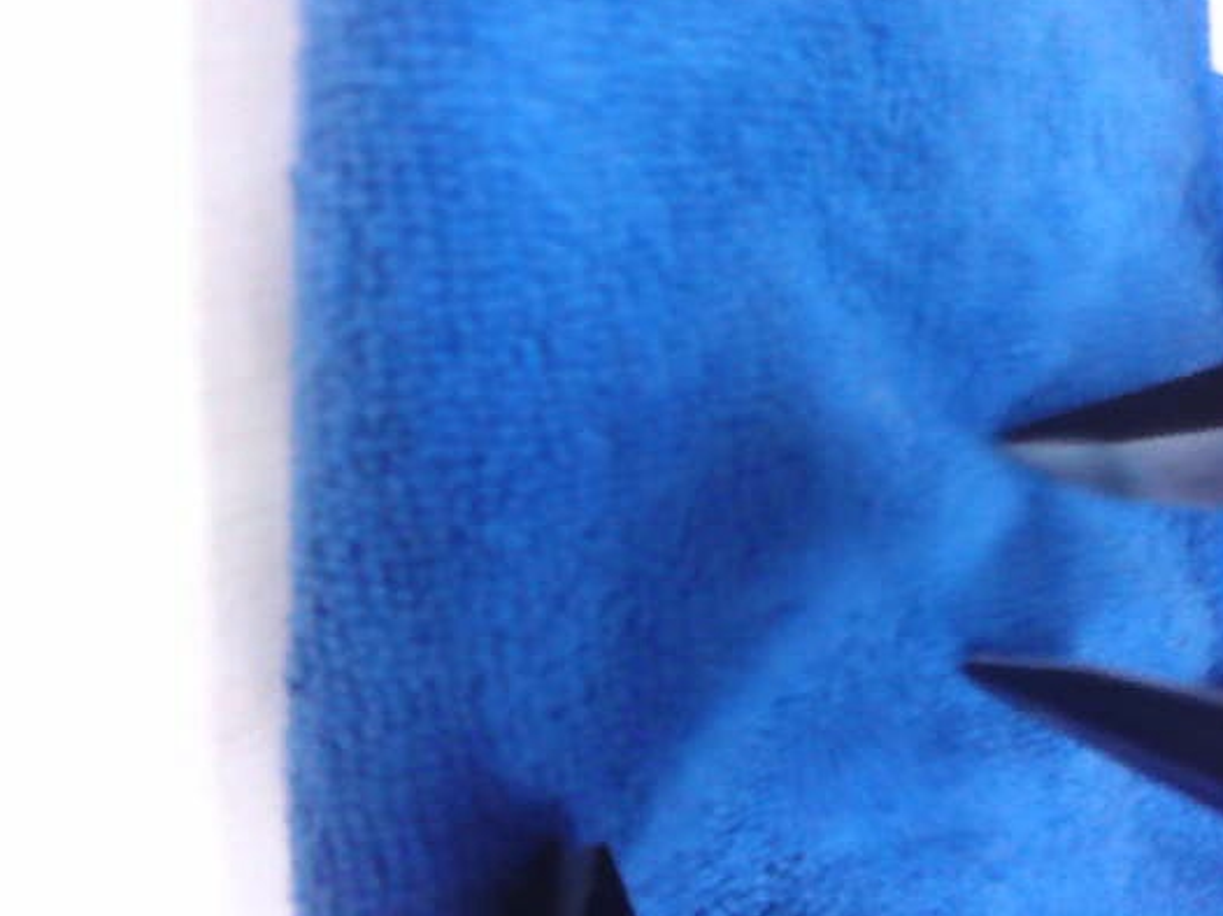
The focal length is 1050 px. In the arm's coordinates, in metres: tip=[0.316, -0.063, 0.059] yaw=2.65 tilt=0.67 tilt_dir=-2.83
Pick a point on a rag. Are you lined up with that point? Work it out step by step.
Rag: at (682, 342)
Going straight down, the gripper lands at: (546, 828)
Error right in the picture ~ 0.013 m
Error up in the picture ~ 0.047 m
Picture right, in the arm's axes = (cos(yaw), sin(yaw)) = (cos(2.65), sin(2.65)) = (-0.882, 0.472)
Picture up, in the arm's axes = (-sin(yaw), cos(yaw)) = (-0.472, -0.882)
Move = error right * picture right + error up * picture up = 0.013 * (-0.882, 0.472) + 0.047 * (-0.472, -0.882) = (-0.034, -0.035) m
New position = tip + move = (0.316, -0.063) + (-0.034, -0.035) = (0.282, -0.098) m
Length of the move = sqrt((-0.034)**2 + (-0.035)**2) = 0.049 m
Lined up (within 0.02 m)? 0.049 >= 0.02, so no
